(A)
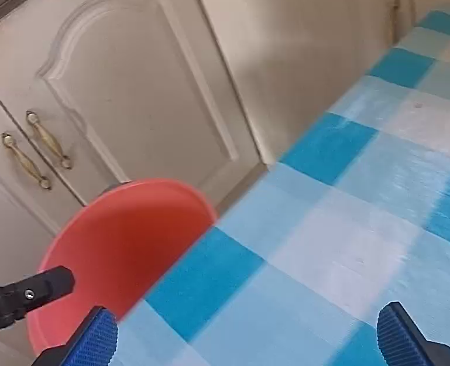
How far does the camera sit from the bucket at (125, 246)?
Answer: about 43.1 centimeters
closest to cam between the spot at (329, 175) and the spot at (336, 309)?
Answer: the spot at (336, 309)
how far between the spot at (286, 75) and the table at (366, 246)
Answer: about 54.3 centimeters
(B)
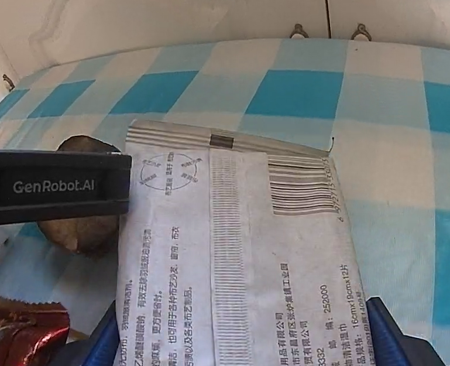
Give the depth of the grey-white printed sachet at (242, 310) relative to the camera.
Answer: about 10.0 centimeters
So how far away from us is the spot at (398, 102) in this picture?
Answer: about 19.8 centimeters
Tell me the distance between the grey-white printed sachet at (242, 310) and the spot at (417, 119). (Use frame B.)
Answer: about 15.4 centimeters
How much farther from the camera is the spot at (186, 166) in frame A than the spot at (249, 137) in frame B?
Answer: 63.8 centimeters
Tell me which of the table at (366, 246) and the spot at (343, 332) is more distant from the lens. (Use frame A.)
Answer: the table at (366, 246)
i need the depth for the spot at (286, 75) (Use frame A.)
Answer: about 65.0 centimeters
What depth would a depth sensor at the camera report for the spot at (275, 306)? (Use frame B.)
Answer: about 10.2 centimeters
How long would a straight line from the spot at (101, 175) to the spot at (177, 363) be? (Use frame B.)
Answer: about 6.2 centimeters
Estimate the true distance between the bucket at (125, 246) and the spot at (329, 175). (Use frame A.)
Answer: about 30.5 centimeters
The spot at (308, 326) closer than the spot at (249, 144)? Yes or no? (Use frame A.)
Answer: yes
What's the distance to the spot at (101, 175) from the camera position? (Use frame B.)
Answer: about 11.1 centimeters
